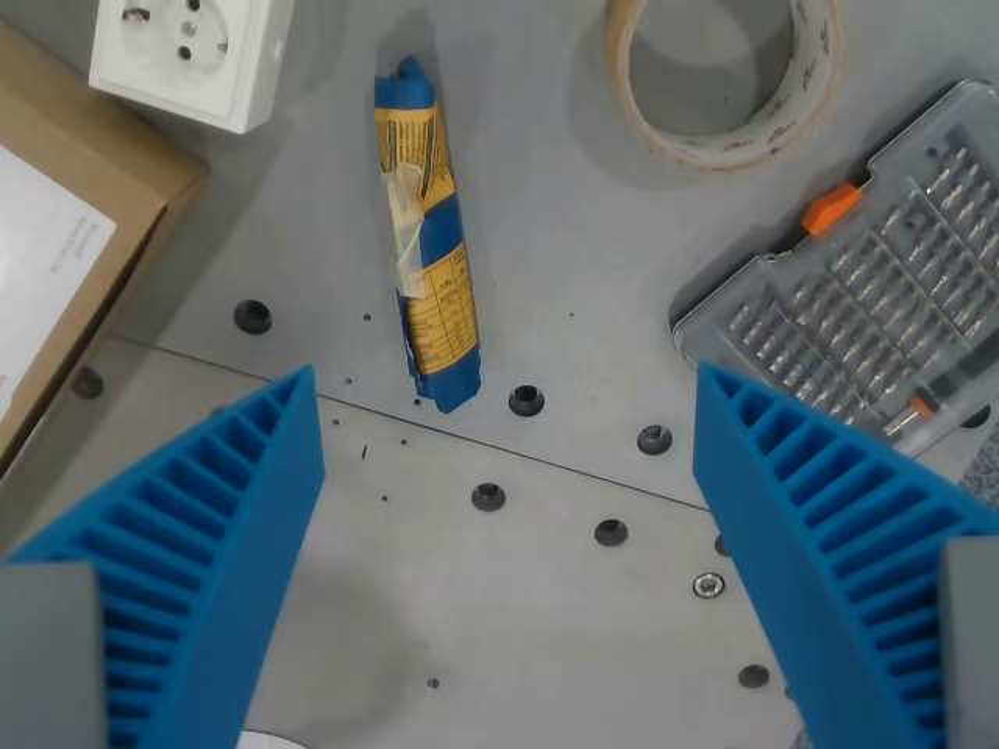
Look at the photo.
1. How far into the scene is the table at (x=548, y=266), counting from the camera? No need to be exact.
45 cm
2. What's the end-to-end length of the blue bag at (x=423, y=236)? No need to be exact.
16 cm
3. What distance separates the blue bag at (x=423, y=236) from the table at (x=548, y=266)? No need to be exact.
7 cm
